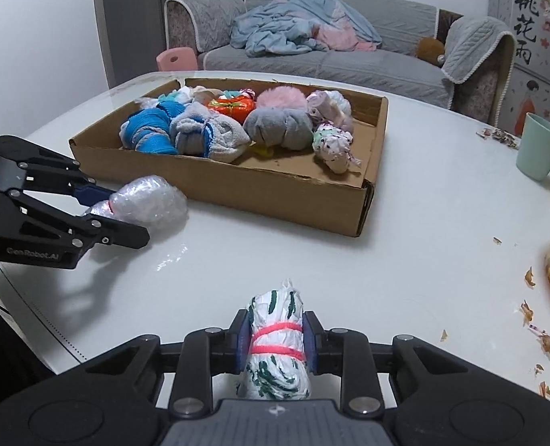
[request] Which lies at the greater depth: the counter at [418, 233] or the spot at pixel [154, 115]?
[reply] The spot at pixel [154, 115].
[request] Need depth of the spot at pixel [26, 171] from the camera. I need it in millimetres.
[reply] 150 millimetres.
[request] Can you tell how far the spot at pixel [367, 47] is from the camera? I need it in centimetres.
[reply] 126.5 centimetres.
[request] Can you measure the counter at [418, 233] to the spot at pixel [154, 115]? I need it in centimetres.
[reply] 26.6 centimetres.
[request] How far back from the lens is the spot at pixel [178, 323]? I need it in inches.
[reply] 6.1 inches.
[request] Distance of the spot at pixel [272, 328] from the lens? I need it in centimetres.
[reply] 12.4 centimetres.
